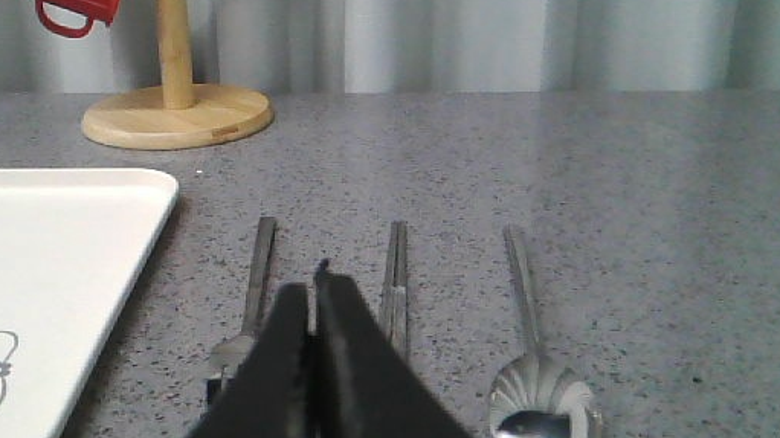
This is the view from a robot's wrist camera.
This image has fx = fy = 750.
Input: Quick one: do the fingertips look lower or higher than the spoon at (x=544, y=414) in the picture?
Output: higher
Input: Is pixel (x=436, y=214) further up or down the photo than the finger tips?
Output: up
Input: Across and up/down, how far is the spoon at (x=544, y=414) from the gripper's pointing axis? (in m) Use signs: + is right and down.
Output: (+0.078, +0.109)
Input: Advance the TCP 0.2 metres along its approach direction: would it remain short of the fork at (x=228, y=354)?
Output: no
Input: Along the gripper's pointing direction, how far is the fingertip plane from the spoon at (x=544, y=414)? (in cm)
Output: 10.9
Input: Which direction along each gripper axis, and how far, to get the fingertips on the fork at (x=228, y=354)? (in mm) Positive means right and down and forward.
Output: (-33, +112, +144)
